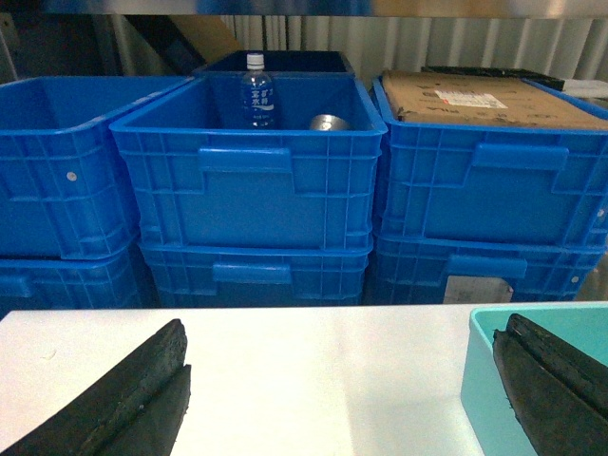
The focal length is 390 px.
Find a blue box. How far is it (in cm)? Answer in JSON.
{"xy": [218, 182], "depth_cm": 45.6}
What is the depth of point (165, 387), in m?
0.09
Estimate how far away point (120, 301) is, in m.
0.52
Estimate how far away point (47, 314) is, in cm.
47.2
